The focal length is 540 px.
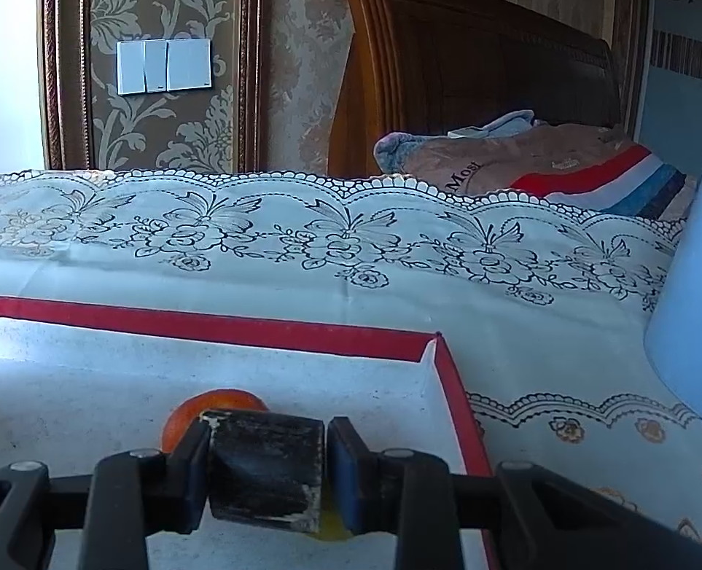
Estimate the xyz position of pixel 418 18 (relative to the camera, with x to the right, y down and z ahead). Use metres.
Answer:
(0.177, -0.632, 1.186)

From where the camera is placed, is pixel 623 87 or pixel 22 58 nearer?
pixel 22 58

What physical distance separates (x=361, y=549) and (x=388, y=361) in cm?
9.7

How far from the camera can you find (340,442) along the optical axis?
0.119m

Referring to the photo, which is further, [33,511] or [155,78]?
[155,78]

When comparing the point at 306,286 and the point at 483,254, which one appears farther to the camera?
the point at 483,254

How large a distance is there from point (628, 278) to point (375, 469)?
413mm

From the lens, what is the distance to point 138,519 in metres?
0.069

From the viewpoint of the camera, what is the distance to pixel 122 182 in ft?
1.699

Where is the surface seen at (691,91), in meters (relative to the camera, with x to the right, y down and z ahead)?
(2.270, -1.242, 2.881)

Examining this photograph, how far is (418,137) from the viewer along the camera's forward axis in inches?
48.27

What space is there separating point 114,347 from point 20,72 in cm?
69.8

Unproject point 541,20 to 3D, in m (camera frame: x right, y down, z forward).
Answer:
(0.722, -0.949, 1.725)

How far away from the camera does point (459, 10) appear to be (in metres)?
1.313

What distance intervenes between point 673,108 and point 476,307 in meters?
3.571

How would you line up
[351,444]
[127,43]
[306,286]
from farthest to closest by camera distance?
[127,43] > [306,286] > [351,444]

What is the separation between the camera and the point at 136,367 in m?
0.247

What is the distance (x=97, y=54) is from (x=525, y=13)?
4.753 feet

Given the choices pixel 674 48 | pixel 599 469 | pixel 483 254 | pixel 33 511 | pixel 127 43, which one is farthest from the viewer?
pixel 674 48

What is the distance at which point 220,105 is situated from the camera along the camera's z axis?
95.6 cm

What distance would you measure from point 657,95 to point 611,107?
44.98 inches

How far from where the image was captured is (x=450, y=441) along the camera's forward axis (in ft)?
0.707

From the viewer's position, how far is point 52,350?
24.3 centimetres
